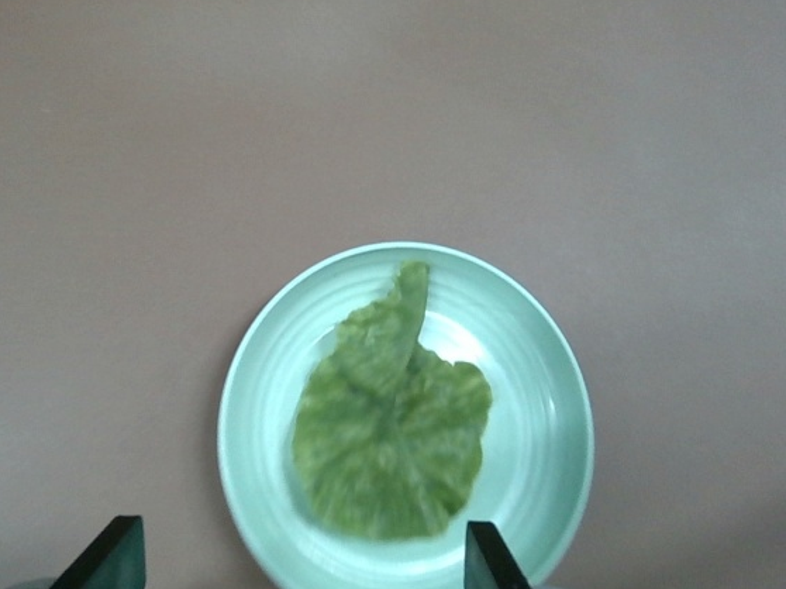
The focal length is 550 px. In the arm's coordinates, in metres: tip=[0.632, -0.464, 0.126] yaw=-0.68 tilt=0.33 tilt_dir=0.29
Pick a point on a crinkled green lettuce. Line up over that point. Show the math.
Crinkled green lettuce: at (389, 424)
Spot straight below the gripper: (277, 505)
Gap right in the image ≈ 0.057 m
Gap up in the image ≈ 0.039 m
Image right, in the arm's axes = (cos(yaw), sin(yaw)) = (cos(-0.68), sin(-0.68)) = (0.778, -0.629)
Image up, in the arm's axes = (-sin(yaw), cos(yaw)) = (0.629, 0.778)
Move = gap right × image right + gap up × image up = 0.057 × (0.778, -0.629) + 0.039 × (0.629, 0.778) = (0.069, -0.006) m
Target = tip + move = (0.632, -0.464) + (0.069, -0.006) = (0.701, -0.470) m
Length of the move = √(0.069² + (-0.006)²) = 0.069 m
Lined up before the move (within 0.02 m)? 0.069 ≥ 0.02, so no
